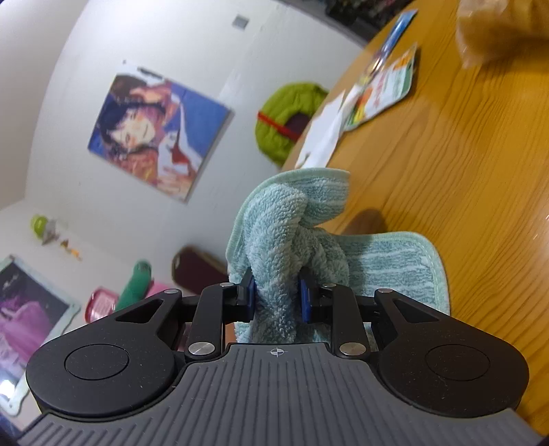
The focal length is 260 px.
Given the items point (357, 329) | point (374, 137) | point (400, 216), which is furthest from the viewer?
point (374, 137)

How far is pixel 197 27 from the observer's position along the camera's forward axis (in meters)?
1.267

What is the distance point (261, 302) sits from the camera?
0.111 meters

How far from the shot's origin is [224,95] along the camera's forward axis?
1.444 meters

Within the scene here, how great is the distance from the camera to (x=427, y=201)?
6.55 inches

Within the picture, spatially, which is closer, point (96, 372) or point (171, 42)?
point (96, 372)

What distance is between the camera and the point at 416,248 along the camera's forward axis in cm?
13.1

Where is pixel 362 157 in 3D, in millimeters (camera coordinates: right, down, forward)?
(102, -73, 301)

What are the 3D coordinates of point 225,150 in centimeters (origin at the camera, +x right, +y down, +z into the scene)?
(-34.4, -41.8, 156.1)

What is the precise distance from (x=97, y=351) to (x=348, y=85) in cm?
58.6

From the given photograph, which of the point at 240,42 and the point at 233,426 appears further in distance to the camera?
the point at 240,42

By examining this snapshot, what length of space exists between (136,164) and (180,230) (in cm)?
56.3

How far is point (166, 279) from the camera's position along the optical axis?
1.847m

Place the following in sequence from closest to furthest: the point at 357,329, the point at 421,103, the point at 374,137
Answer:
the point at 357,329 → the point at 421,103 → the point at 374,137

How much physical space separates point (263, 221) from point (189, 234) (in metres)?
1.731

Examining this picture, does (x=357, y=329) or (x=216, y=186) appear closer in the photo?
(x=357, y=329)

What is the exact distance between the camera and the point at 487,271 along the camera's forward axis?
0.099m

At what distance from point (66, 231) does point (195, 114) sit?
4.751ft

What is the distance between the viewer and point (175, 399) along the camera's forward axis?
0.132ft

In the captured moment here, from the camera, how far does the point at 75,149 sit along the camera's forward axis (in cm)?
142.6

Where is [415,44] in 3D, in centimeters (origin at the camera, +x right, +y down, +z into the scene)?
(18.6, -23.8, 25.8)

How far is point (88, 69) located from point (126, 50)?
1.143 feet

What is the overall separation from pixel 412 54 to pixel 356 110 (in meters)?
0.133
